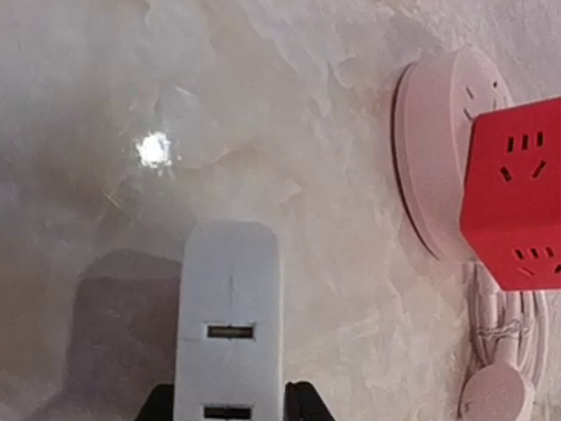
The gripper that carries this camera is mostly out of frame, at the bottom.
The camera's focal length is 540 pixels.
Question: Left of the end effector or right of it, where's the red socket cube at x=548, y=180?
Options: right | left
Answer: right

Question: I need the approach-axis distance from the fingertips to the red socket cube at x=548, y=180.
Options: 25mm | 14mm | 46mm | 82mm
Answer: 82mm

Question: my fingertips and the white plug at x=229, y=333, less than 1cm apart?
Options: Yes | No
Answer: No

